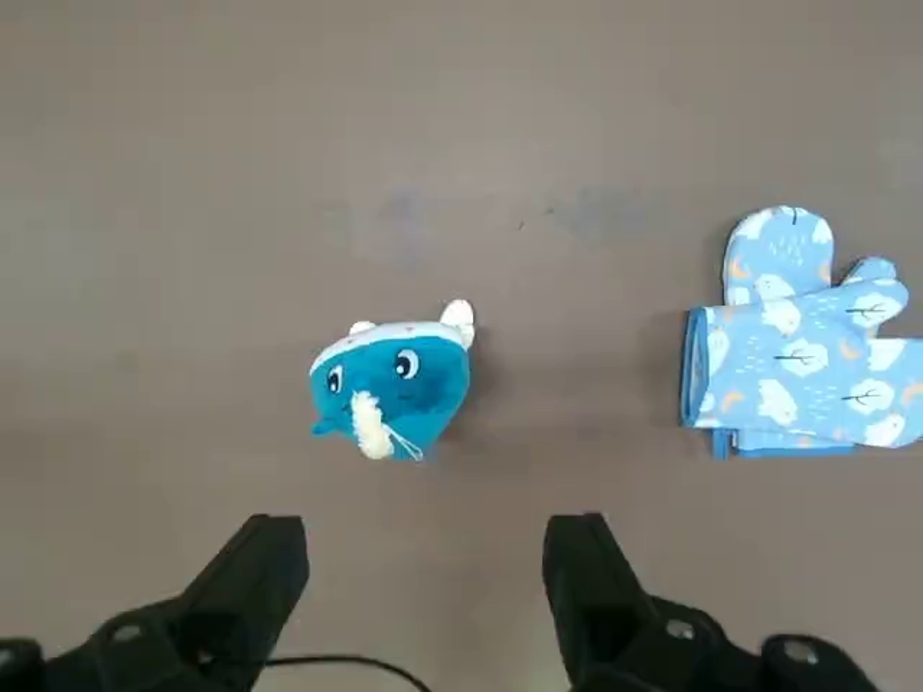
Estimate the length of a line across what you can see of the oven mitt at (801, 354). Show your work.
Actual size ≈ 16.1 cm
Endpoints: (801, 296), (801, 444)
Apparent size = 444 − 296 = 148 px
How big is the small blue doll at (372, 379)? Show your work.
Actual size ≈ 13.6 cm
Endpoints: (310, 379), (469, 379)
Apparent size = 469 − 310 = 159 px
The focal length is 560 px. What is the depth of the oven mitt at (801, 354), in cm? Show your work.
Depth = focal length × actual size / apparent size = 560 × 16.1 / 148 = 60.9 cm
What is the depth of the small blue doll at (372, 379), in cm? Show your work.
Depth = focal length × actual size / apparent size = 560 × 13.6 / 159 = 47.9 cm
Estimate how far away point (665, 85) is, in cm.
56.3
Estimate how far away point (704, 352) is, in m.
0.560
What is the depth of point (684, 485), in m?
0.628
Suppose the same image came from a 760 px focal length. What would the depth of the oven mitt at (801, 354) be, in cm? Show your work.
Depth = focal length × actual size / apparent size = 760 × 16.1 / 148 = 82.7 cm
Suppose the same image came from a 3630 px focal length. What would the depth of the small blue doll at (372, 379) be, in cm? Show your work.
Depth = focal length × actual size / apparent size = 3630 × 13.6 / 159 = 310.5 cm
